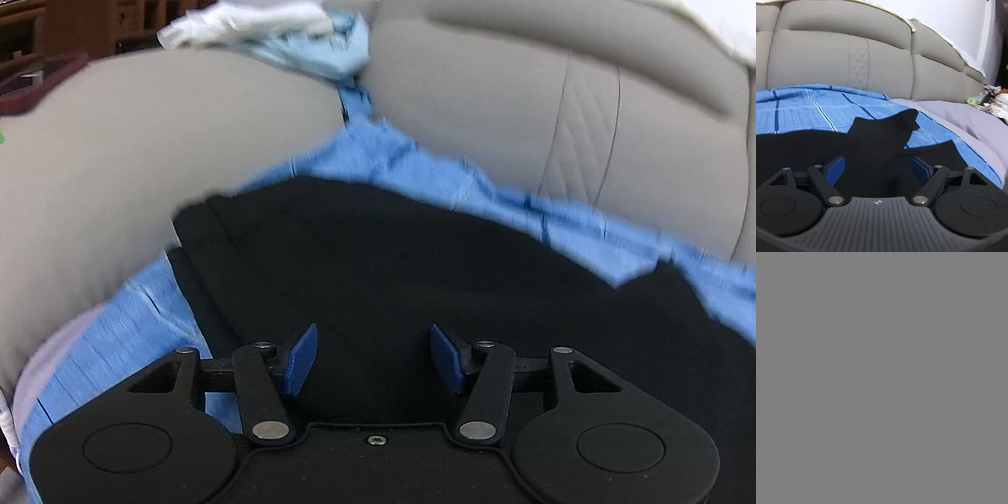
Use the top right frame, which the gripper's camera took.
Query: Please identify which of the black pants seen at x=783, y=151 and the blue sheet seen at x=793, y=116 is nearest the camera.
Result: The black pants.
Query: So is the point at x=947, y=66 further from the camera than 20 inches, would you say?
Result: Yes.
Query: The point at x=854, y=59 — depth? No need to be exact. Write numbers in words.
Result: Nineteen inches.
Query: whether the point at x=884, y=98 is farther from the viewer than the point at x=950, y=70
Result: No.
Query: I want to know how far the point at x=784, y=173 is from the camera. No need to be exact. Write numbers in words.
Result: Three inches.
